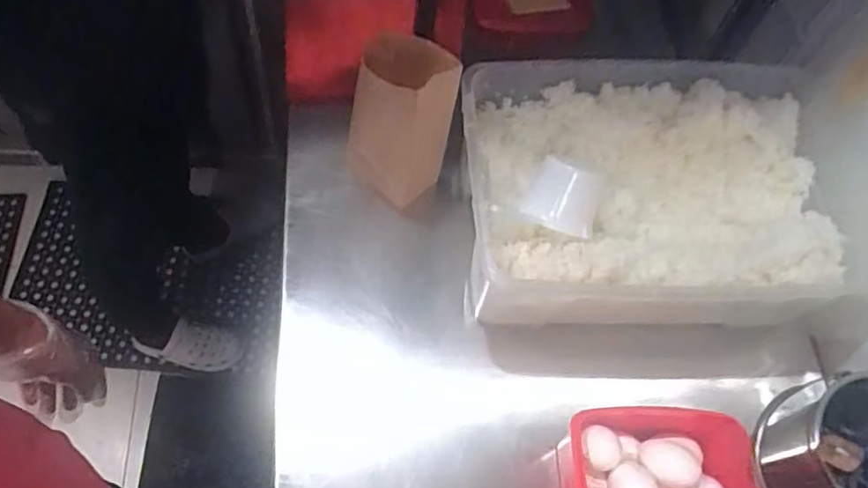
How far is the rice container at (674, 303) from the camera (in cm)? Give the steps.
Edges: (465, 286), (845, 286)
Actual span ≈ 41.9 cm
Apparent span = 845 − 465 = 380 px
Focal length ≈ 630 px
Depth = focal length × actual span / apparent span = 630 × 41.9 / 380 = 69.5 cm
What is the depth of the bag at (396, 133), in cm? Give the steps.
Edges: (417, 36), (383, 198)
Actual span ≈ 18.3 cm
Apparent span = √((417 − 383)² + (198 − 36)²) = 166 px
Depth = focal length × actual span / apparent span = 630 × 18.3 / 166 = 69.5 cm
